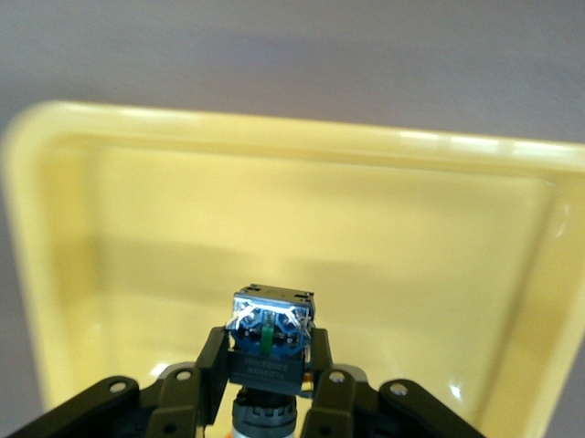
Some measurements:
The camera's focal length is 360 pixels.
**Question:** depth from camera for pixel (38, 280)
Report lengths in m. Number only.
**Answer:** 0.190

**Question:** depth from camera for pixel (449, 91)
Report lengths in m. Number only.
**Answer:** 0.202

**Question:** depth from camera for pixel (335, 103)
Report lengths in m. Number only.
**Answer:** 0.201

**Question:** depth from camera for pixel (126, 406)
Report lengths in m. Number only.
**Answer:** 0.104

